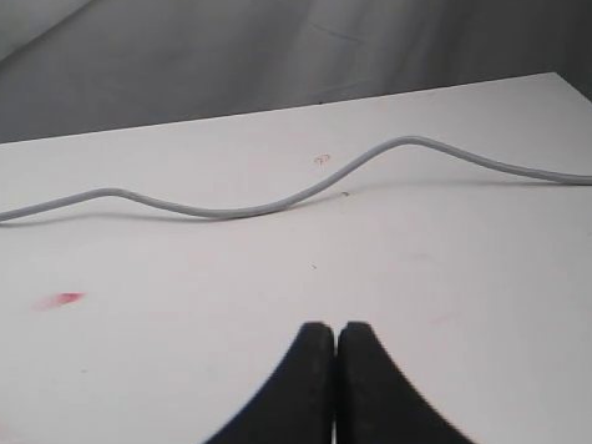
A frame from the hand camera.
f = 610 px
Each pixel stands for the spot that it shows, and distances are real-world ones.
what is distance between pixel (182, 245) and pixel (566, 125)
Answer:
375 mm
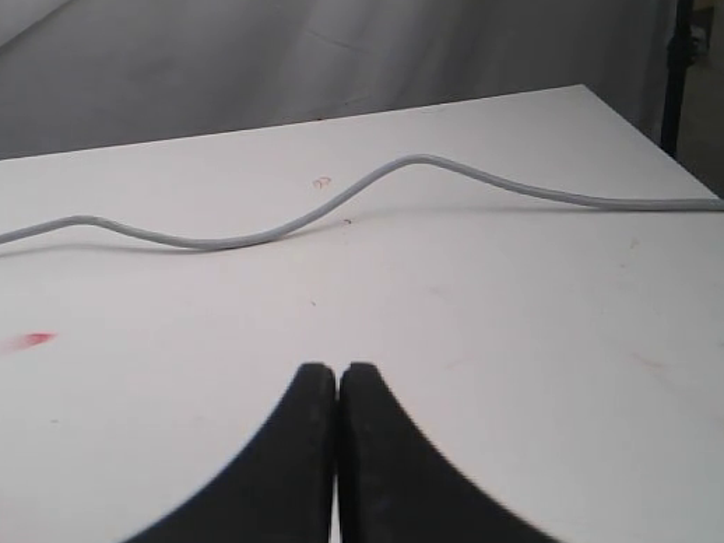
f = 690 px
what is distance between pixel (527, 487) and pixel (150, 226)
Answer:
348 mm
